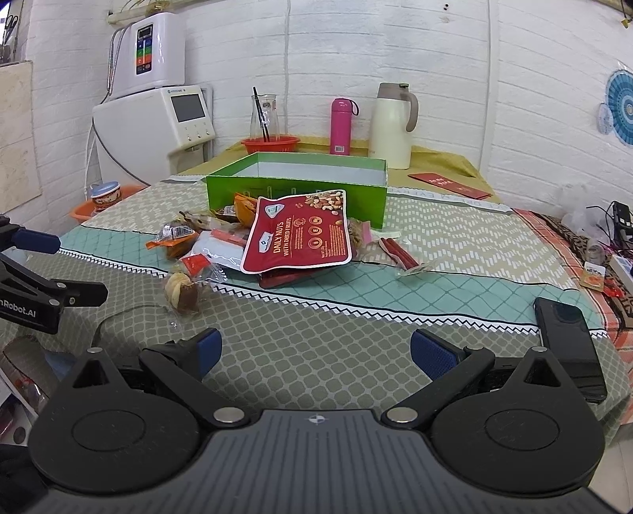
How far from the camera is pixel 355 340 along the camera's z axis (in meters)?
0.240

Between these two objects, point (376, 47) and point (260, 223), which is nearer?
point (260, 223)

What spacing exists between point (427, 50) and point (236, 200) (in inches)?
31.62

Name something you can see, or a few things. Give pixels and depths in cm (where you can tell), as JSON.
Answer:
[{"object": "green box", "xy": [296, 185], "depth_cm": 41.0}, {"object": "red stick-snack packet", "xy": [400, 252], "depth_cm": 35.3}, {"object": "black phone", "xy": [567, 347]}]

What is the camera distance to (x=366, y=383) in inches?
7.84

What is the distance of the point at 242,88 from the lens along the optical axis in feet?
2.953

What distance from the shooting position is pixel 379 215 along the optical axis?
1.332 feet

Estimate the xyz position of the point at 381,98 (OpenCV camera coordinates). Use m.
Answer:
(0.183, -0.461, 0.757)

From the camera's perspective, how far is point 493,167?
0.838m

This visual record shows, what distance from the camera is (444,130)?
0.833 meters

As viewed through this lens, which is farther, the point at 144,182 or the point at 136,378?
the point at 144,182

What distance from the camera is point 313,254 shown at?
0.987 feet

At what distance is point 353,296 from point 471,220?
31.8 centimetres

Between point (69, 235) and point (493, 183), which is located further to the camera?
point (493, 183)

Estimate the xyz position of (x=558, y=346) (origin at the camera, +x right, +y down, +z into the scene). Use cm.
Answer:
(22.9, 8.5, 20.2)

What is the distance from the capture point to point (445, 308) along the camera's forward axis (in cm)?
27.3

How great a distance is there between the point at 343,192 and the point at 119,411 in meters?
0.352

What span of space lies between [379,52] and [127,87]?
866mm
